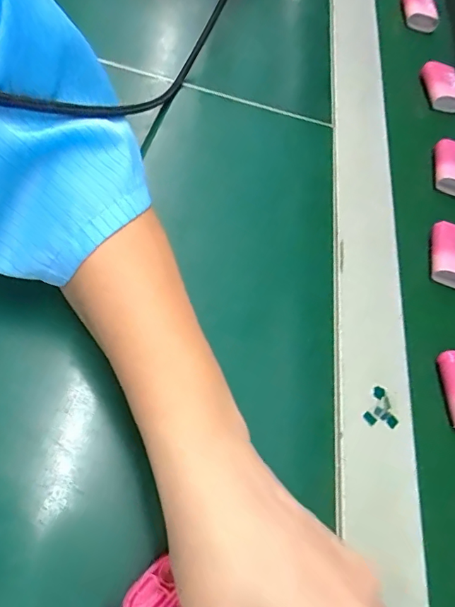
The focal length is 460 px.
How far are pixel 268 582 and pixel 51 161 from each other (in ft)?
0.637

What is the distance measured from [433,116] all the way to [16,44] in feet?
1.392

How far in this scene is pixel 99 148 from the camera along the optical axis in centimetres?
22.2

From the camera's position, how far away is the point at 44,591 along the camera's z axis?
27.2 centimetres

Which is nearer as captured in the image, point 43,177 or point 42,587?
point 43,177

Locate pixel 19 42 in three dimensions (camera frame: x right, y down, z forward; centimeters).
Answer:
(-8.8, -10.9, 18.8)

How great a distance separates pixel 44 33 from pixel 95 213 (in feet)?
0.263

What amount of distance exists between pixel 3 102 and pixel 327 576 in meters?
0.228

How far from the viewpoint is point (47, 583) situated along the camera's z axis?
27.4 cm

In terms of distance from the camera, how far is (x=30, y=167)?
7.83 inches

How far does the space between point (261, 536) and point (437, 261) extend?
0.264 m

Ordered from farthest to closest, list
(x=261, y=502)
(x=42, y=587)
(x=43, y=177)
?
(x=42, y=587), (x=43, y=177), (x=261, y=502)

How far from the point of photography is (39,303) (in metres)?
0.277

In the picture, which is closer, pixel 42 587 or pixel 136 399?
pixel 136 399

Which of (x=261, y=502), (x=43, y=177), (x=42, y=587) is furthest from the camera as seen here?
(x=42, y=587)

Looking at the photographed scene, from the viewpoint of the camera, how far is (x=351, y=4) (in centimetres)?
56.0

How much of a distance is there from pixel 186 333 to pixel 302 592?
11.2cm

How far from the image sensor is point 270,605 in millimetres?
158

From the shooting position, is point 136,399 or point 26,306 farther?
point 26,306

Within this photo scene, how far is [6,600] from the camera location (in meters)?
0.265

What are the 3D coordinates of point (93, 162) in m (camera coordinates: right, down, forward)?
(-0.065, -0.067, 0.218)

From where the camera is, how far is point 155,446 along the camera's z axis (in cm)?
18.3

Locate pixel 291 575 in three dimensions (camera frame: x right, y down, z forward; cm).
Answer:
(2.2, 9.8, 16.6)
